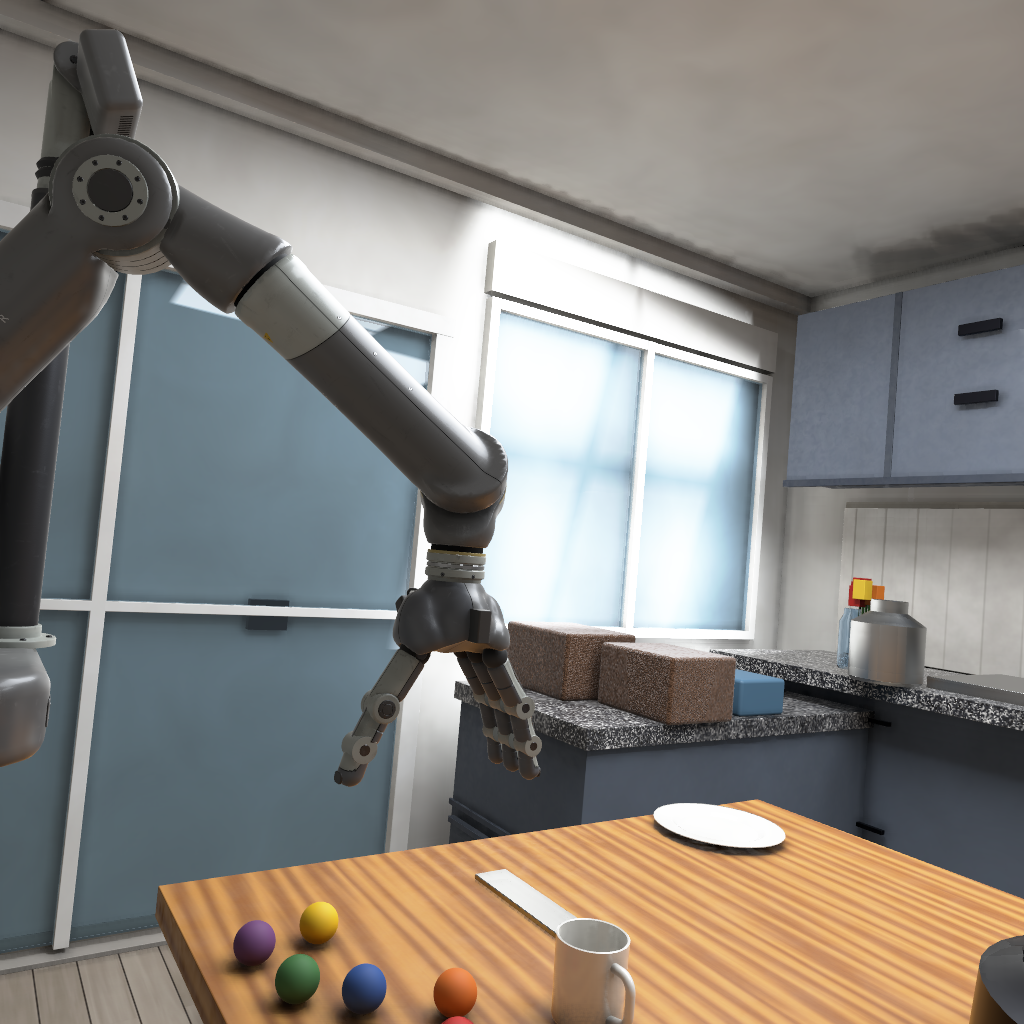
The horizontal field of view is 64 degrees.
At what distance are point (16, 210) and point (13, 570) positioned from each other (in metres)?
1.870

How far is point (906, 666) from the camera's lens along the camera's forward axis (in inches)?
107.23

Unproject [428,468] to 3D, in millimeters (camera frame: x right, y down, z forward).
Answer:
(-80, -42, 784)

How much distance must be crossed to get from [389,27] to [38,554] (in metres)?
1.978

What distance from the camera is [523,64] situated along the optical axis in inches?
94.29

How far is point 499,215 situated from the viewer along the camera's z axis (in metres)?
3.228

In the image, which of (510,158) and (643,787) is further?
(510,158)

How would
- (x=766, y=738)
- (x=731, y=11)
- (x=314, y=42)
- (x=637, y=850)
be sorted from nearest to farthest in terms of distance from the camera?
1. (x=637, y=850)
2. (x=731, y=11)
3. (x=314, y=42)
4. (x=766, y=738)

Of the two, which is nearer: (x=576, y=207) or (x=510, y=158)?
(x=510, y=158)

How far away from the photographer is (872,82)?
2.337 m

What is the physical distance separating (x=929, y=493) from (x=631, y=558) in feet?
4.402

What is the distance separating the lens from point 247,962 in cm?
98.3

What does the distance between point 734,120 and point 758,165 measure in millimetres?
318

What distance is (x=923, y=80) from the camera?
2.307 meters

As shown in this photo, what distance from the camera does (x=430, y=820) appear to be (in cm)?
308.0

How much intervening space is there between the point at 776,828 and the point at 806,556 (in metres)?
2.618

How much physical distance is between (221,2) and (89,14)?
0.428 metres

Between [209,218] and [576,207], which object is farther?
[576,207]

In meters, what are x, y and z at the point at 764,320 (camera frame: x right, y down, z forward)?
(1.266, -0.960, 4.102)

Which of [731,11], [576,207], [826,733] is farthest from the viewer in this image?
[576,207]

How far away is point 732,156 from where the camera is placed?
2.824m

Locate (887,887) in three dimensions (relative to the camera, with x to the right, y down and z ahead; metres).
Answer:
(0.658, 0.658, 1.434)

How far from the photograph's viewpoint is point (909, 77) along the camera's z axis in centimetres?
229.9
